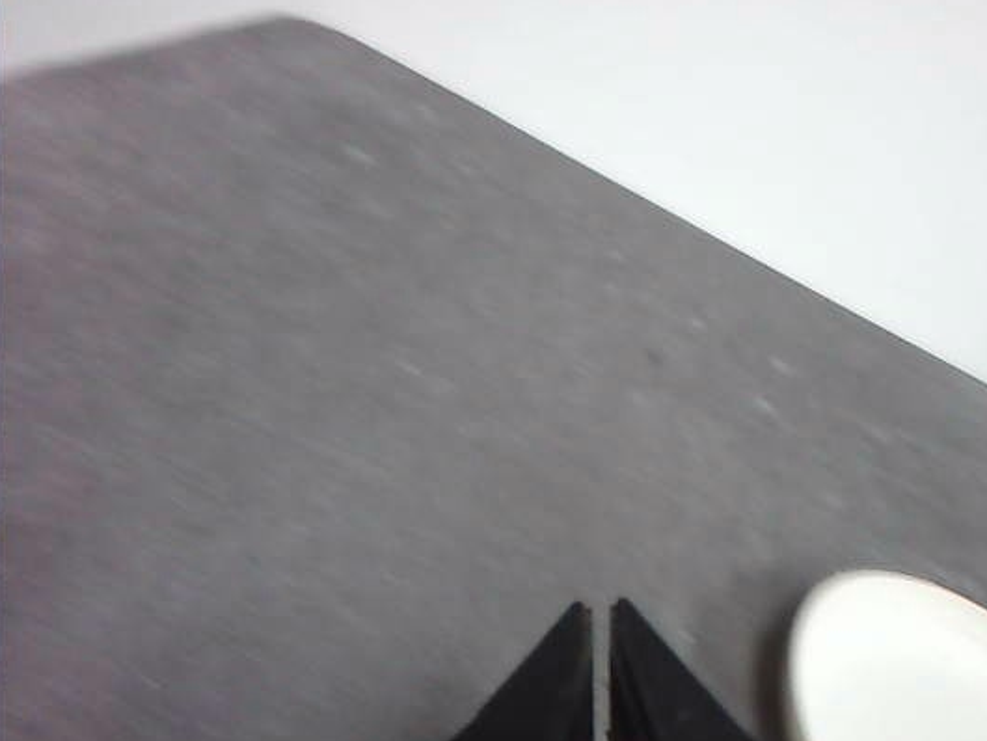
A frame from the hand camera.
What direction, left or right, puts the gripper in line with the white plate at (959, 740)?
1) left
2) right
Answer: 2)
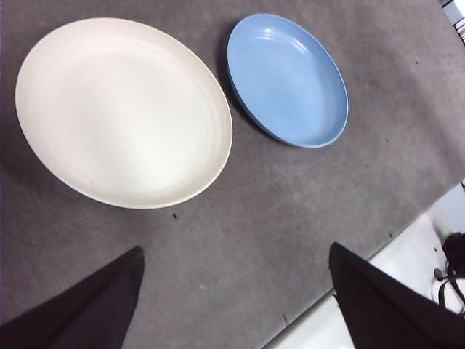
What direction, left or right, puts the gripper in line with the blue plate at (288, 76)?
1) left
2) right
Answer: 2)
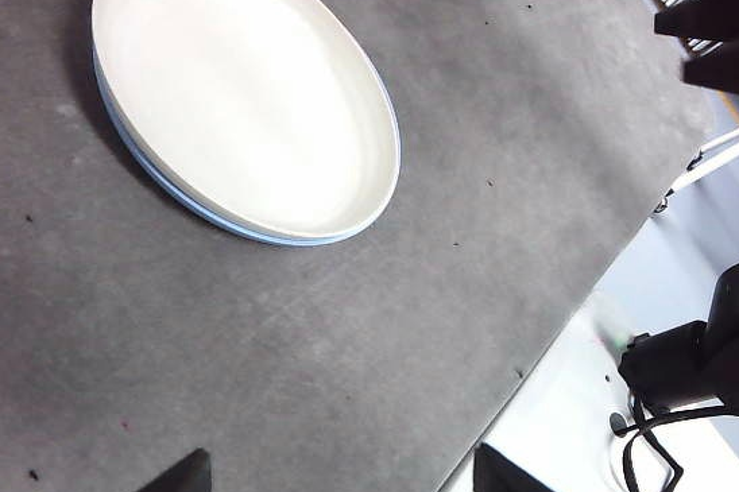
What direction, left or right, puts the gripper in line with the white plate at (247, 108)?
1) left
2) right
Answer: 1)
